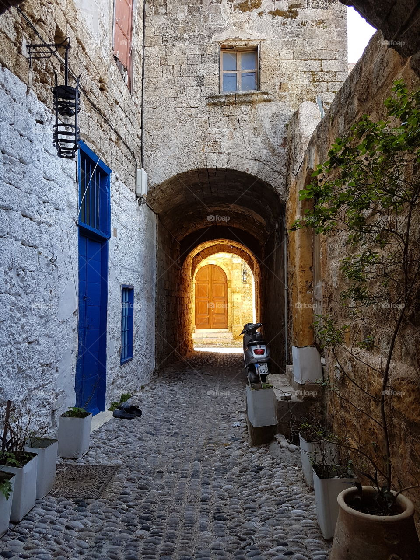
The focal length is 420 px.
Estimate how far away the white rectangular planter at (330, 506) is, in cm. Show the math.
Endpoints: (336, 478), (325, 540)
True size ≈ 35.4 cm
Size in the image = √((336 − 325)² + (540 − 478)²) = 63 px
Depth = focal length × true size / size in the image = 420 × 35.4 / 63 = 236.0 cm
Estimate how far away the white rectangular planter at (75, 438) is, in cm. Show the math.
Endpoints: (74, 417), (74, 458)
True size ≈ 35.8 cm
Size in the image = 458 − 417 = 41 px
Depth = focal length × true size / size in the image = 420 × 35.8 / 41 = 366.7 cm
